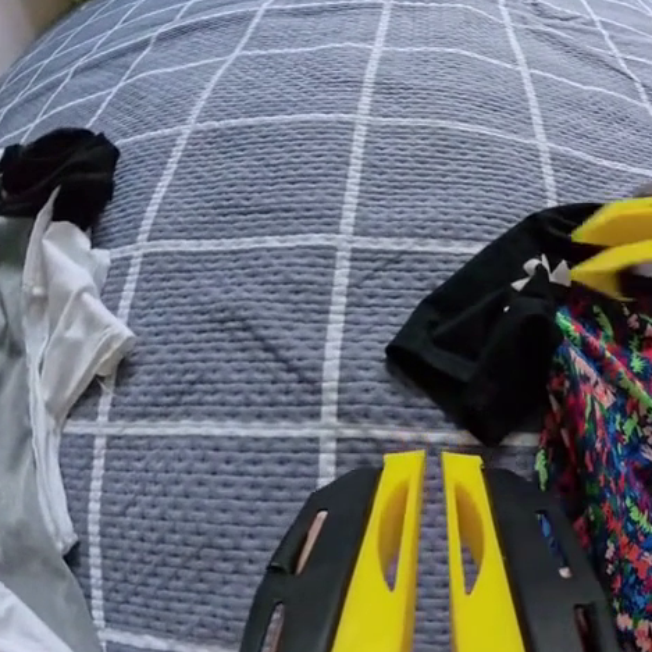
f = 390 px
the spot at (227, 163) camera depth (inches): 14
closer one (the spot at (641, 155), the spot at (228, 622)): spot at (228, 622)
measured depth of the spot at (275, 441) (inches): 10
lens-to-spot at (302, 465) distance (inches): 9
